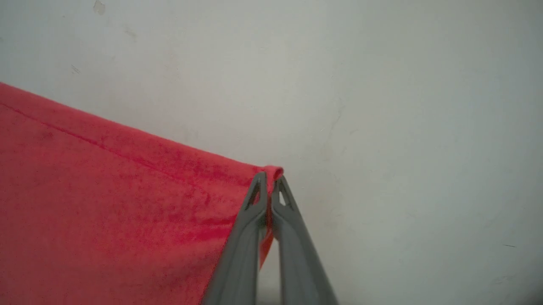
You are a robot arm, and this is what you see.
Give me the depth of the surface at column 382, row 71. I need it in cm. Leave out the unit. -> 29.1
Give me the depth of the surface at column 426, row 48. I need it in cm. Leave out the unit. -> 27.0
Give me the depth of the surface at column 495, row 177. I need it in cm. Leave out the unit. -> 33.1
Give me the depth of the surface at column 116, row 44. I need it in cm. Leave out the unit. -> 31.9
